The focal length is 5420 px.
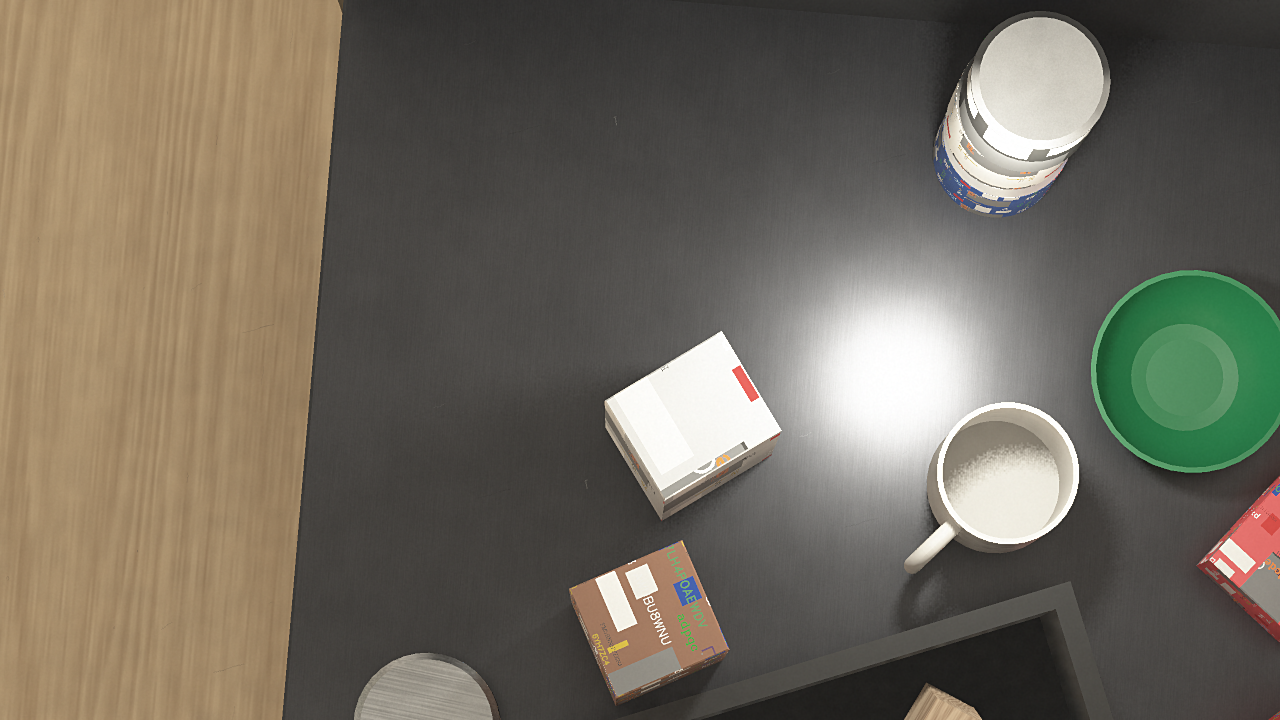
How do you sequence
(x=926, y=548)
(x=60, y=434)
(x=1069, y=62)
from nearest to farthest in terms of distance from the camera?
1. (x=1069, y=62)
2. (x=926, y=548)
3. (x=60, y=434)

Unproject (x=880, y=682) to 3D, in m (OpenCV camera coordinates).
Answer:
(0.141, 0.189, 3.170)

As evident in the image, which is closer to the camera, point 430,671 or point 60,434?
point 430,671

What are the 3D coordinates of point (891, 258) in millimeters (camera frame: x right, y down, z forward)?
(148, -60, 3194)

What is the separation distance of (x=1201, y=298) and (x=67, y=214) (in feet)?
3.95

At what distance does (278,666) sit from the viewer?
4.07 metres

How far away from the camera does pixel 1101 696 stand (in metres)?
3.05

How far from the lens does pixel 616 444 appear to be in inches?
124.90

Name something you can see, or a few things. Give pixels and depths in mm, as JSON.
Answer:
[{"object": "can", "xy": [1034, 91], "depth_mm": 2870}]

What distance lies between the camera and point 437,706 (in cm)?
313.5

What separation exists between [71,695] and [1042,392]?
1130mm

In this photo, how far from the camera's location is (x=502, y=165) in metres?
3.20

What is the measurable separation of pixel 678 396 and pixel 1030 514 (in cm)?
29.3

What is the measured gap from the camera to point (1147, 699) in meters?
3.17

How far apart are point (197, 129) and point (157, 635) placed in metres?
0.38

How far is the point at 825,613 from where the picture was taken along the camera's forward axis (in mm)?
3176

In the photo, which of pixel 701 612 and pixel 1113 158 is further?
pixel 1113 158

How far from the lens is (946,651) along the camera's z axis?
317.1 cm
